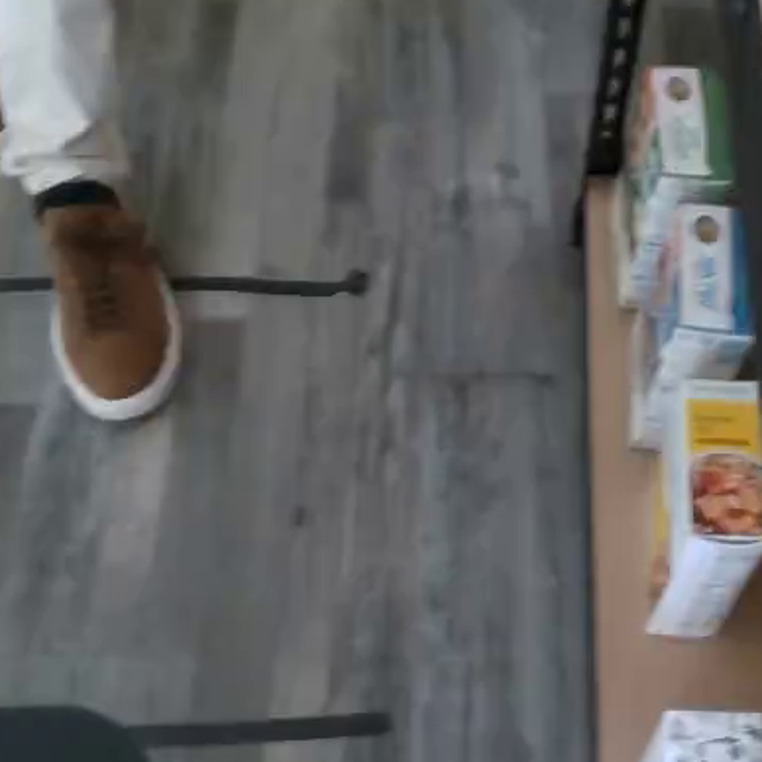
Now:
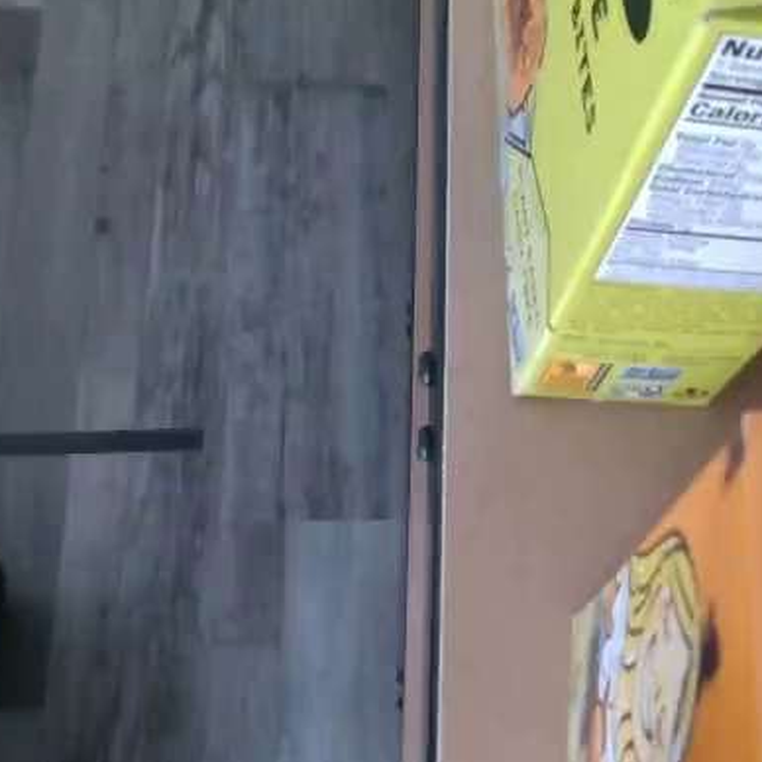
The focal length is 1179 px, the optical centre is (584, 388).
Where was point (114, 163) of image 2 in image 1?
[310, 457]
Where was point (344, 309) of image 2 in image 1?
[523, 589]
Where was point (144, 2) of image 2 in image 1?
[337, 310]
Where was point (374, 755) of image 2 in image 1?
out of view
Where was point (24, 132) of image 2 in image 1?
[229, 430]
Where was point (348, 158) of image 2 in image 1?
[522, 444]
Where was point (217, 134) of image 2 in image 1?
[402, 426]
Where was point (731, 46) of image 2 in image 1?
out of view
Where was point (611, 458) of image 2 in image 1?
out of view
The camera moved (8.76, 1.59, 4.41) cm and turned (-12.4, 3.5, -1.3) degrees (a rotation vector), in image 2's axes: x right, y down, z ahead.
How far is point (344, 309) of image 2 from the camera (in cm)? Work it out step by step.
In image 1: (523, 589)
Lens distortion: small
With the camera's turn undone = (523, 589) rotated by (12.4, -3.5, 1.3) degrees = (450, 330)
Parallax in x = 450 − 344 = 106 px
Pixels from centre = 450 − 584 = -134 px
Depth = (focal length × move right − pixels from centre × move ahead) / parallax = (1179 × 8.76 − (-134) × 4.41) / 106 = (10328.04 − (-590.94)) / 106 = 10918.98 / 106 = 103.0 cm
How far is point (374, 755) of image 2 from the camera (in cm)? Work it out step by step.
In image 1: out of view, so can't triangulate
Depth ≈ 92.4 cm
